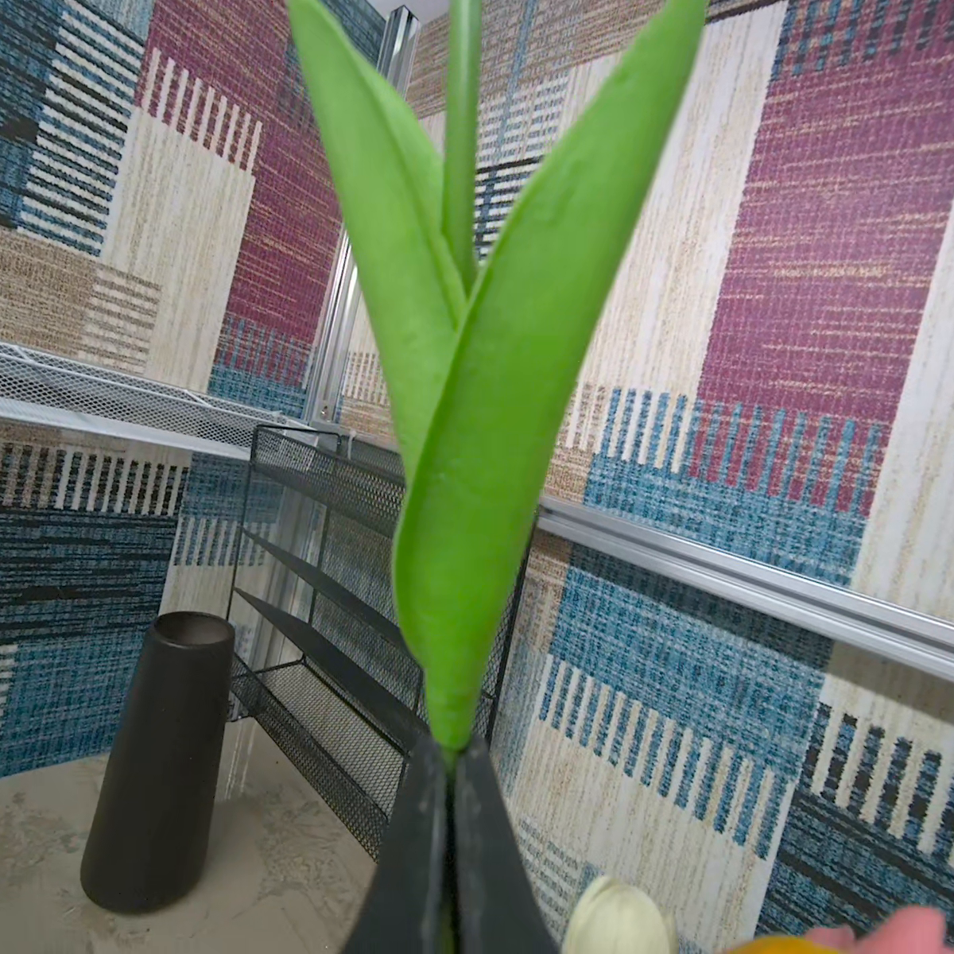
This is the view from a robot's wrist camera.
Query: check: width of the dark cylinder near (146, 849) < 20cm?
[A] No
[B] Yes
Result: B
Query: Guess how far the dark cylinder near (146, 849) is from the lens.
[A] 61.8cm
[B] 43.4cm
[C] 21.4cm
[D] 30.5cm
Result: B
